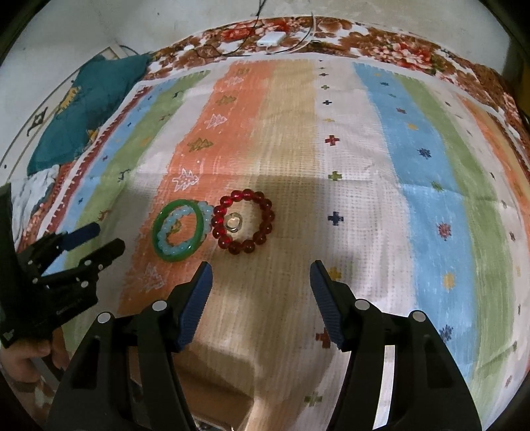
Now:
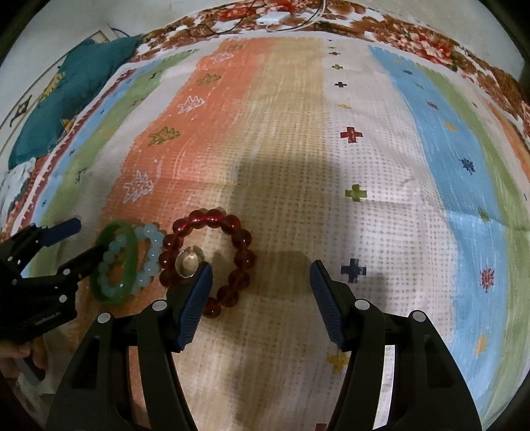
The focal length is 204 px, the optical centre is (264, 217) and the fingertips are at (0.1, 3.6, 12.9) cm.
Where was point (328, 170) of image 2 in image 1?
[317, 163]
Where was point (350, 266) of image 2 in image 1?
[333, 216]
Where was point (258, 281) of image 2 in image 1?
[277, 228]
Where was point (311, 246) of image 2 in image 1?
[307, 204]
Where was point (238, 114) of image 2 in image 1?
[253, 129]
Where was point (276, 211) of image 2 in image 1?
[285, 188]
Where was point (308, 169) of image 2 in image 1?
[303, 163]
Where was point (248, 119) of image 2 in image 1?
[261, 133]
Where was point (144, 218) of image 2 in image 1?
[194, 199]
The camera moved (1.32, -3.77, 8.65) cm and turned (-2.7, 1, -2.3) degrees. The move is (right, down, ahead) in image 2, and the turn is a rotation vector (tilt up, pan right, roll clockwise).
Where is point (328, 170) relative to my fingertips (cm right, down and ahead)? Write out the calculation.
Same point in image 1: (317, 163)
Lens distortion: small
Corrected for the turn = (317, 163) rotated by (2.7, -1, 2.3) degrees = (316, 155)
Shift in y = 155 - 170 = -15 px
Pixels from centre = 155 - 217 = -62 px
Depth = (focal length * move down - pixels from centre * move ahead) / shift = (204 * (-3.77) - (-62) * 8.65) / (-15) = (-769.08 - (-536.3)) / (-15) = -232.78 / (-15) = 15.5 cm
Right of the camera ≈ 5.1 cm
Down from the camera ≈ -3.8 cm
From the fingertips = (right, down, depth) - fingertips = (5.1, -3.8, 15.5) - (0.1, 3.6, 12.9) = (5.0, -7.4, 2.6) cm
Would the fingertips close on that exact spot? no
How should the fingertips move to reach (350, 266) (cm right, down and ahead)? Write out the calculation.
Same point in image 1: (333, 216)
Lens distortion: small
Corrected for the turn = (333, 216) rotated by (2.7, -1, 2.3) degrees = (329, 209)
Shift in y = 209 - 266 = -57 px
Pixels from centre = 209 - 217 = -8 px
Depth = (focal length * move down - pixels from centre * move ahead) / shift = (204 * (-3.77) - (-8) * 8.65) / (-57) = (-769.08 - (-69.2)) / (-57) = -699.88 / (-57) = 12.3 cm
Right of the camera ≈ 5.7 cm
Down from the camera ≈ 3.2 cm
From the fingertips = (right, down, depth) - fingertips = (5.7, 3.2, 12.3) - (0.1, 3.6, 12.9) = (5.6, -0.4, -0.6) cm
Would the fingertips close on that exact spot? no
